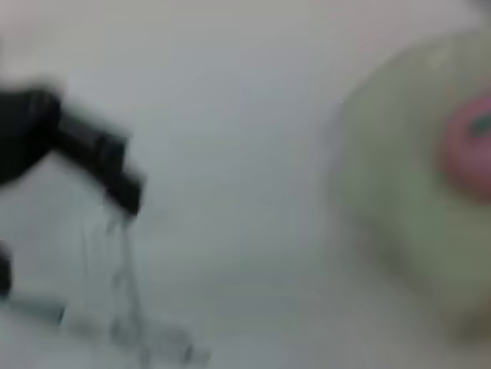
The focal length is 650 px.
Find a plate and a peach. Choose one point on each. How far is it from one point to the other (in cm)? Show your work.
Plate: at (408, 213), depth: about 40.4 cm
Peach: at (480, 146), depth: about 39.1 cm
Gap across the image: about 5.5 cm
Depth gap = 40.4 - 39.1 = 1.3 cm
Straight-line distance = sqrt(gap across the image^2 + depth gap^2) = sqrt(5.5^2 + 1.3^2) = 5.7 cm
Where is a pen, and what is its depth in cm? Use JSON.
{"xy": [166, 347], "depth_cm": 38.1}
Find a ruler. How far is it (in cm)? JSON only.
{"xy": [116, 344], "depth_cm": 38.8}
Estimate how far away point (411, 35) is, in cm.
53.2
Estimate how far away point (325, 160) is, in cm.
45.8
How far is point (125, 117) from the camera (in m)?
0.520
